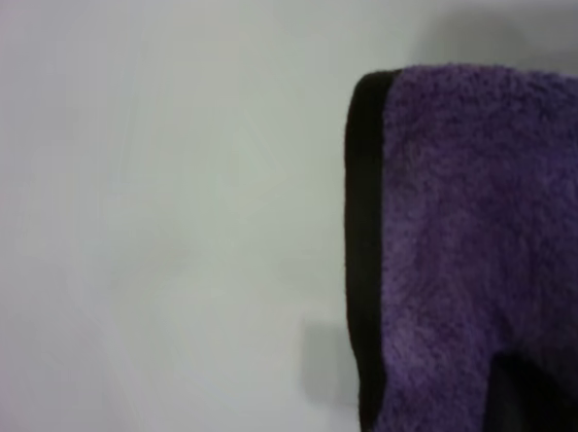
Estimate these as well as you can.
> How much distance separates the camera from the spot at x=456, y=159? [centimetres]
11.7cm
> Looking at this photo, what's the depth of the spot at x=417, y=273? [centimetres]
12.0cm
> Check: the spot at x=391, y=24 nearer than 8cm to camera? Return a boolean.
false
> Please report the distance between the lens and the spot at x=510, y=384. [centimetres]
10.9cm
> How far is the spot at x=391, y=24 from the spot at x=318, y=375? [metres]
0.107m
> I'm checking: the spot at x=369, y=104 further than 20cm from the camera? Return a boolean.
false
